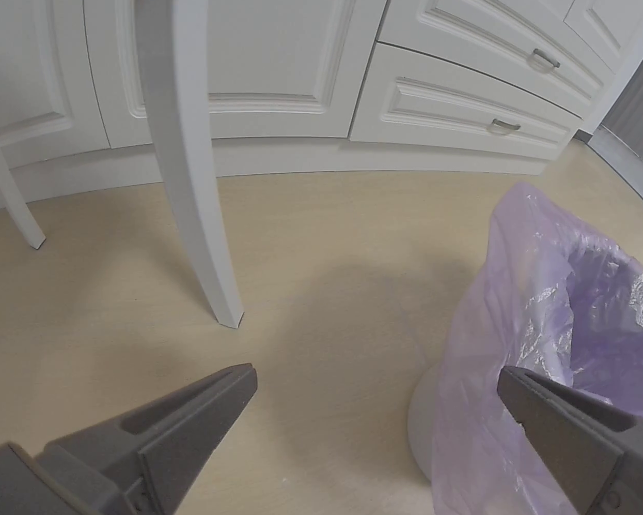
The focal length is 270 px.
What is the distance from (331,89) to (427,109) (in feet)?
0.66

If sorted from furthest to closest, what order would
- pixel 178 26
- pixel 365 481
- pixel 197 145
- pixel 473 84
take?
pixel 473 84, pixel 365 481, pixel 197 145, pixel 178 26

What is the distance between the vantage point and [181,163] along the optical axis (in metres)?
0.14

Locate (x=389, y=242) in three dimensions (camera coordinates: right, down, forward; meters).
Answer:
(0.114, -0.025, 0.445)

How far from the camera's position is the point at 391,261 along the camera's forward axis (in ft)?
1.38

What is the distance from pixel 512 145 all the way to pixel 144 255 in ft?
2.80

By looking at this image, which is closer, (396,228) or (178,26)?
(178,26)

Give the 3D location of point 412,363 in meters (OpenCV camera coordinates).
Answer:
(0.114, 0.141, 0.325)

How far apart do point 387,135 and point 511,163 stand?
0.48 m

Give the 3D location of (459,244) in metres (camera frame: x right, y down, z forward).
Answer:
(0.262, -0.022, 0.467)

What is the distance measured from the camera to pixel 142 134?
0.36 m

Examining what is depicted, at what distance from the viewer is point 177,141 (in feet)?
0.42

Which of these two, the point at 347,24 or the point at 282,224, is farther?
the point at 282,224

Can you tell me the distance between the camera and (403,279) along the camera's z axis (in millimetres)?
404

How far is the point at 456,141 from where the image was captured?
52.3 cm

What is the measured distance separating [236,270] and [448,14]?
508 millimetres

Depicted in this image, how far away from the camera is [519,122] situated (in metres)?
0.50

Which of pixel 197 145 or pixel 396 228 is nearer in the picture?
pixel 197 145

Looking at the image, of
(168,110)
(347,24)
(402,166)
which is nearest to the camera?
(168,110)

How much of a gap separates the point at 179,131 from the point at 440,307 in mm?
388

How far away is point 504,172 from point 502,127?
214 mm

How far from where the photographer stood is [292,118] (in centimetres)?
40.7

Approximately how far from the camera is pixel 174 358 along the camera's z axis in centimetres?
29.1
